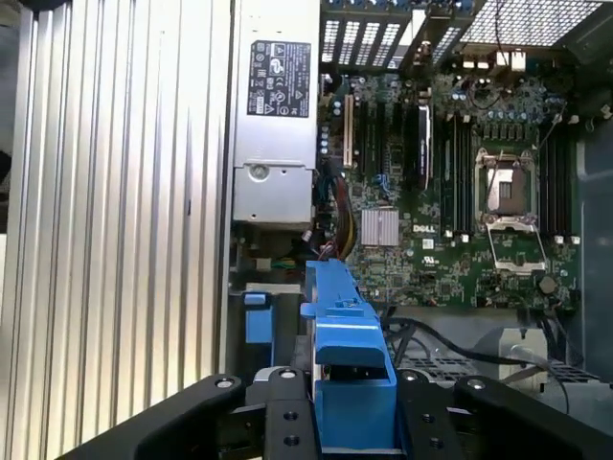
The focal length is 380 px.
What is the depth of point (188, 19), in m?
0.486
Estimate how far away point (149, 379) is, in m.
0.470
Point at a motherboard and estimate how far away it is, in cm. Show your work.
Position in the image: (458, 172)
Endpoints: (449, 74), (449, 306)
Size in the image = 306 - 74 = 232 px
Real size ≈ 28.8 cm
Distance = focal length · real size / size in the image = 380 · 28.8 / 232 = 47.2 cm
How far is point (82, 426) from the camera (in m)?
0.460
